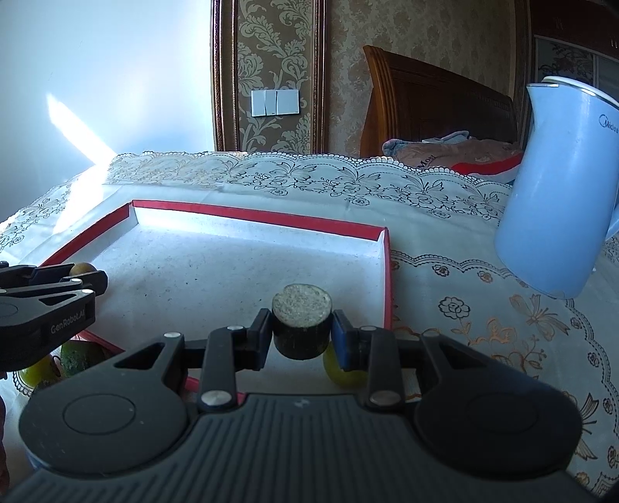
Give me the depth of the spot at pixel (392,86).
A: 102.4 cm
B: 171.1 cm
A
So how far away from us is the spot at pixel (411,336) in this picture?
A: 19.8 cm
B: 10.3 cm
A
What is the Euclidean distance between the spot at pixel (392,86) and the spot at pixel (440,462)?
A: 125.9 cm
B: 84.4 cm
A
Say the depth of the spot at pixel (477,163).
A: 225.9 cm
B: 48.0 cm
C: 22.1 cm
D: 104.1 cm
D
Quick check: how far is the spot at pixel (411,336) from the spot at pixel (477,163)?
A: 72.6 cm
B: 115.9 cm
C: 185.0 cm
B
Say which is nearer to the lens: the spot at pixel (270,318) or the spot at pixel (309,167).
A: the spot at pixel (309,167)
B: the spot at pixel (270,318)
B
